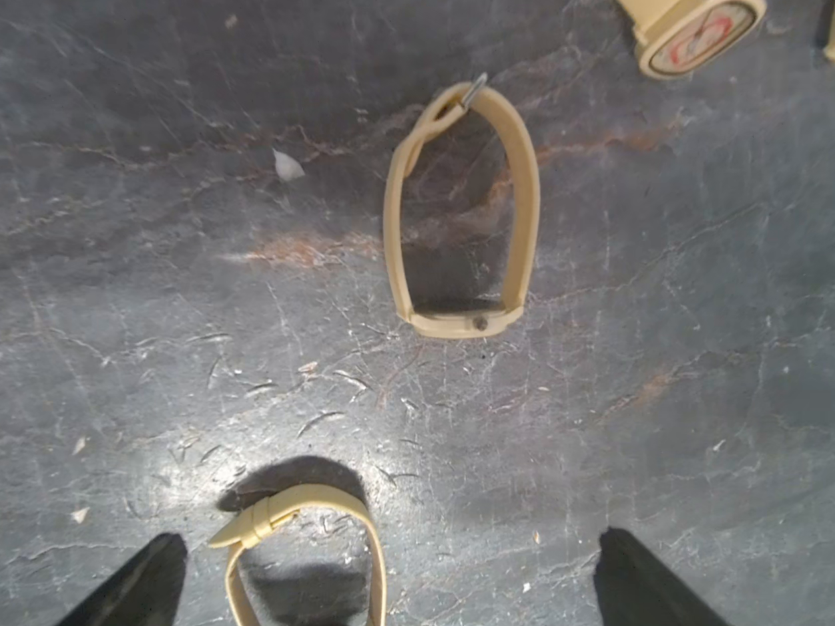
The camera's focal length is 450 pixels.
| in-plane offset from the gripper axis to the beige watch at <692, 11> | 7.7 cm right / 10.0 cm up |
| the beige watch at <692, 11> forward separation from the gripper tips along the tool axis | 7.0 cm |
